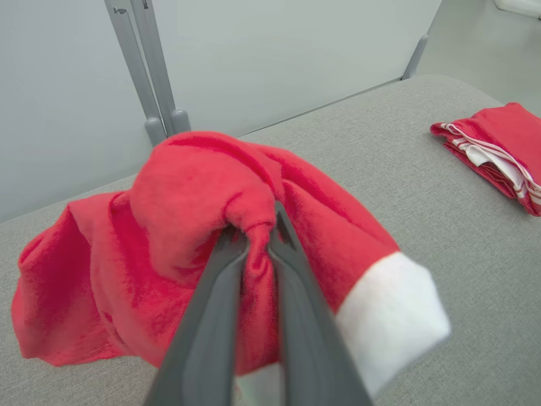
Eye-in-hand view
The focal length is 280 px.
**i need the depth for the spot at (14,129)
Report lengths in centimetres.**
I'd say 48.7 cm.

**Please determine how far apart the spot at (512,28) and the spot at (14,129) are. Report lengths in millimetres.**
About 2670 mm apart.

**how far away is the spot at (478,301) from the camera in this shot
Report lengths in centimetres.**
I'd estimate 31.6 cm.

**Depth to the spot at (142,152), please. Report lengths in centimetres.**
It's roughly 69.8 cm from the lens.

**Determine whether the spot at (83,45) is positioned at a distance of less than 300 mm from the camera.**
no

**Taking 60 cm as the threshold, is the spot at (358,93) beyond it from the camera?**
yes

